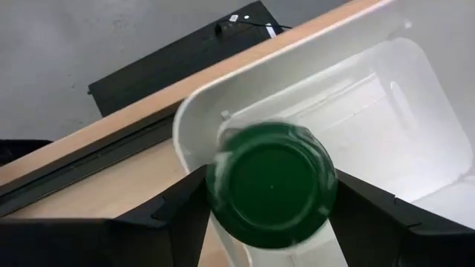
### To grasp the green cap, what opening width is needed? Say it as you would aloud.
Forty-four millimetres.

